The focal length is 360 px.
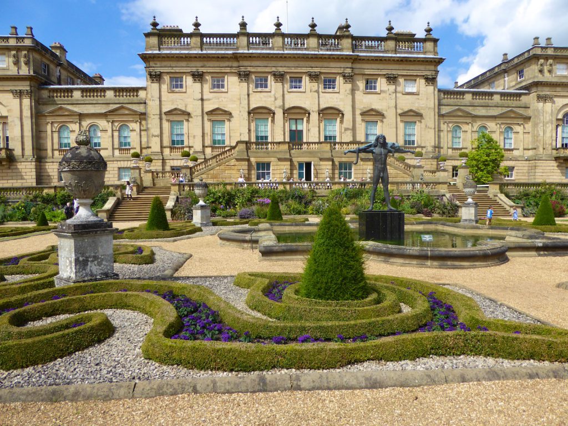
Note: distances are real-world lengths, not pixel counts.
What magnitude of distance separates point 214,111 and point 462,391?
3258 cm

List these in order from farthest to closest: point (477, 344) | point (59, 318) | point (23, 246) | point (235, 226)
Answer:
point (235, 226) > point (23, 246) > point (59, 318) > point (477, 344)

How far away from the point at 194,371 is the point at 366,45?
120 ft

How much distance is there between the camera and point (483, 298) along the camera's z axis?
20.3 feet

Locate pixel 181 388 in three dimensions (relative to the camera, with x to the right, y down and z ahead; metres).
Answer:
(-0.99, 1.70, 3.43)

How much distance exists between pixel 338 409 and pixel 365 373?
0.59 meters

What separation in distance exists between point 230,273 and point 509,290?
5.90m

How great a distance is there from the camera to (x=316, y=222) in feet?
53.5

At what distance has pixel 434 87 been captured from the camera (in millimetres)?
34344

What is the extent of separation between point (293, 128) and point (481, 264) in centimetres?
2680

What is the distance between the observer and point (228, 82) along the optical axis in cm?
3309

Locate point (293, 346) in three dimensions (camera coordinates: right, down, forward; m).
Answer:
(0.10, 1.47, 3.90)

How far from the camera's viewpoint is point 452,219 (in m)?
19.2

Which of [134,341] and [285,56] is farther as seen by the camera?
[285,56]

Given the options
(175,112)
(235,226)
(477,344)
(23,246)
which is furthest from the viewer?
(175,112)

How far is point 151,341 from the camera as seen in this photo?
4074mm

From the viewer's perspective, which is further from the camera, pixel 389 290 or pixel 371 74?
pixel 371 74

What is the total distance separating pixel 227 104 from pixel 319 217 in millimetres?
17398

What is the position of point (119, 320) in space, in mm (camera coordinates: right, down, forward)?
(-2428, 1584, 5242)

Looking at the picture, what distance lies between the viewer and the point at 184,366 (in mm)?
3846

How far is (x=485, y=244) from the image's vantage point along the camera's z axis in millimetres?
10047

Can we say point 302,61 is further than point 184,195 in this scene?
Yes

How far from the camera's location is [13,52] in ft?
103
